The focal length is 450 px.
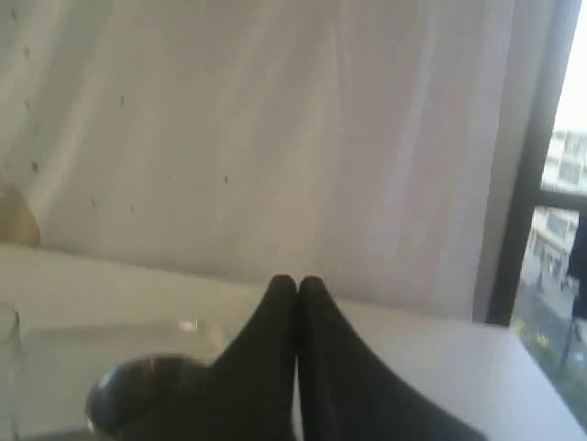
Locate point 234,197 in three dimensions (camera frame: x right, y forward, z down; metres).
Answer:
(-0.099, 0.769, -0.005)

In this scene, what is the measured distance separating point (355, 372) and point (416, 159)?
677 mm

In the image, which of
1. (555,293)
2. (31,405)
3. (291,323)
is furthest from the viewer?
(555,293)

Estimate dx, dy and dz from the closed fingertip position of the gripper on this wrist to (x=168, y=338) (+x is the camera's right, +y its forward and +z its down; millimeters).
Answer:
(-166, 484, 149)

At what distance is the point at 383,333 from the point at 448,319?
13.4 centimetres

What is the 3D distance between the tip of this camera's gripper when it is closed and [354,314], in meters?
0.654

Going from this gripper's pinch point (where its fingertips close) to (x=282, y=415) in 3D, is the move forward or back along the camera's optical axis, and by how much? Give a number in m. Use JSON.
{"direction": "back", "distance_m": 0.059}

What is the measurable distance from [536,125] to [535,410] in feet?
1.309

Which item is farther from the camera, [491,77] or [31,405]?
[491,77]

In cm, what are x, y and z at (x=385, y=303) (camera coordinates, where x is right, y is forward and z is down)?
(15.8, 76.6, 17.4)

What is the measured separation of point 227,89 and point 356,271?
1.213 feet

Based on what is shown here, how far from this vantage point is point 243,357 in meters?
0.078

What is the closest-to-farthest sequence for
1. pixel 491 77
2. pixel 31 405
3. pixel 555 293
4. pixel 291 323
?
pixel 291 323
pixel 31 405
pixel 491 77
pixel 555 293

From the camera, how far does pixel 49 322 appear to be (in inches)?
24.16

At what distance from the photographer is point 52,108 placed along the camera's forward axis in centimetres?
78.2

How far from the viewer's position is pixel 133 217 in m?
0.798

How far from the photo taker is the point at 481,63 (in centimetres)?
68.1

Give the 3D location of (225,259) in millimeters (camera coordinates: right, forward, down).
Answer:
(-117, 790, 103)

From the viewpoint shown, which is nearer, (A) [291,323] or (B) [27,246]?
(A) [291,323]

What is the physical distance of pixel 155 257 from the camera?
0.805m

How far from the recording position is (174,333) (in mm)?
619

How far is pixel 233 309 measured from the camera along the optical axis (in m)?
0.713

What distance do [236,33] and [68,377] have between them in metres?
0.530

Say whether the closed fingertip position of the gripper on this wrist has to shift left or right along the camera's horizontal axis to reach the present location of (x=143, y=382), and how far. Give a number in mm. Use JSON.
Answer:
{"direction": "left", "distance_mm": 114}

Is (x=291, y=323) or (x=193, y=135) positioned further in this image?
(x=193, y=135)

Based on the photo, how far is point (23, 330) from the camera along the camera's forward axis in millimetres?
590

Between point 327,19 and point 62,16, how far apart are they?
435mm
